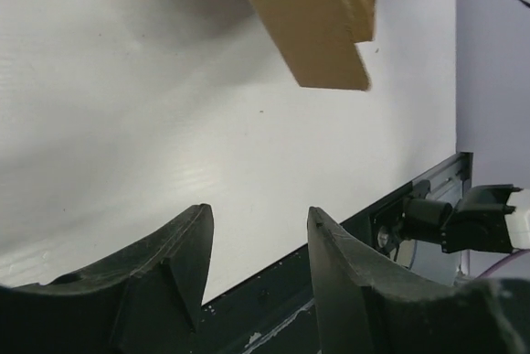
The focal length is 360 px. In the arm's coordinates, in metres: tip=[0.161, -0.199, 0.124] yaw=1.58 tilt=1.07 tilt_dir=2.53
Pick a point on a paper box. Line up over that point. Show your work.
Paper box: at (312, 13)
Spot straight below the gripper: (128, 182)
Offset right in the image ~ 0.056 m
Offset up in the image ~ 0.097 m
Image right, in the arm's axes = (cos(yaw), sin(yaw)) = (cos(1.58), sin(1.58)) = (-0.009, 1.000)
Image up, in the arm's axes = (-sin(yaw), cos(yaw)) = (-1.000, -0.009)
Move = offset right * image right + offset up * image up = 0.056 * (-0.009, 1.000) + 0.097 * (-1.000, -0.009) = (-0.098, 0.055) m
New position = tip + move = (0.161, -0.199) + (-0.098, 0.055) = (0.063, -0.144) m
Length of the move = sqrt((-0.098)**2 + 0.055**2) = 0.112 m
Lined up already (within 0.02 m)? 0.112 >= 0.02, so no
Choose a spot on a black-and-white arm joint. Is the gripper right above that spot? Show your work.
Black-and-white arm joint: at (485, 223)
Spot straight below the gripper: (128, 182)
Offset right in the image ~ 0.382 m
Offset up in the image ~ -0.074 m
Image right, in the arm's axes = (cos(yaw), sin(yaw)) = (cos(1.58), sin(1.58)) = (-0.009, 1.000)
Image up, in the arm's axes = (-sin(yaw), cos(yaw)) = (-1.000, -0.009)
Move = offset right * image right + offset up * image up = 0.382 * (-0.009, 1.000) + (-0.074) * (-1.000, -0.009) = (0.071, 0.383) m
New position = tip + move = (0.161, -0.199) + (0.071, 0.383) = (0.232, 0.184) m
Length of the move = sqrt(0.071**2 + 0.383**2) = 0.390 m
Lined up (within 0.02 m)? 0.390 >= 0.02, so no
